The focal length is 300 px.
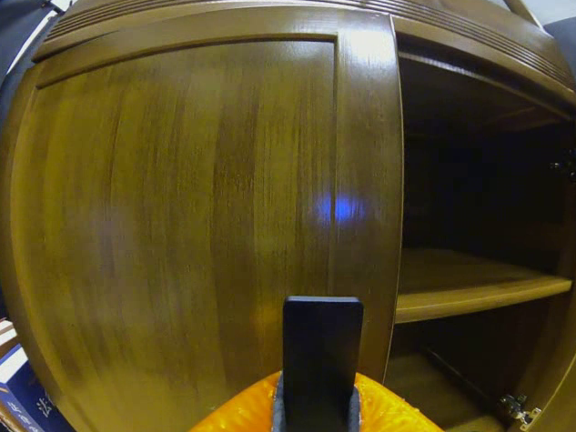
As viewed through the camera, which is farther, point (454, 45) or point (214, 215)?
point (454, 45)

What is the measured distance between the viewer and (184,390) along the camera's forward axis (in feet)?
0.47

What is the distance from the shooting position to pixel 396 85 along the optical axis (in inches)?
5.20

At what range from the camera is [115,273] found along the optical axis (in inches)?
5.50

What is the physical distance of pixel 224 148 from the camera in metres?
0.14

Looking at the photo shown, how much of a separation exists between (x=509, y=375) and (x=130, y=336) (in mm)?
459

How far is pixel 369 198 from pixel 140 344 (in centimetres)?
16.0

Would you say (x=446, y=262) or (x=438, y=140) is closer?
(x=446, y=262)

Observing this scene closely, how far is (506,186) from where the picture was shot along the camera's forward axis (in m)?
0.34

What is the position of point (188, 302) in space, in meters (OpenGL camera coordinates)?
(-0.053, -0.050, -0.141)

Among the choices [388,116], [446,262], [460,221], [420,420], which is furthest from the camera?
[460,221]

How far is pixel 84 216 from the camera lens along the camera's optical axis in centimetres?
13.8

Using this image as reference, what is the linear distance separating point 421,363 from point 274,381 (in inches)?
21.02

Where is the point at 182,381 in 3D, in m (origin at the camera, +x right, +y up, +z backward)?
(-0.069, -0.113, -0.145)

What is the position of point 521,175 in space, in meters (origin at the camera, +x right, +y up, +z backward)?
(0.316, 0.074, -0.302)

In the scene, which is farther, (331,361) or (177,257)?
(177,257)

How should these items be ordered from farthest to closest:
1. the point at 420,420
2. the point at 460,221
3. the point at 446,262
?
the point at 460,221
the point at 446,262
the point at 420,420

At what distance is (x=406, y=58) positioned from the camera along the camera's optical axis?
0.18 metres

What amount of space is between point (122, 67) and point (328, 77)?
0.12 meters

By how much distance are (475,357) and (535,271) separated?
213 millimetres

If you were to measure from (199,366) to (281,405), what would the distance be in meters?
0.07

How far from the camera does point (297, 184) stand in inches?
5.42

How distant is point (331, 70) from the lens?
0.437 feet
